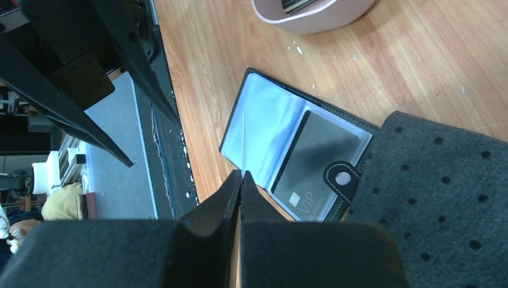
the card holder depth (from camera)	22.2cm
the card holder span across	10.0cm
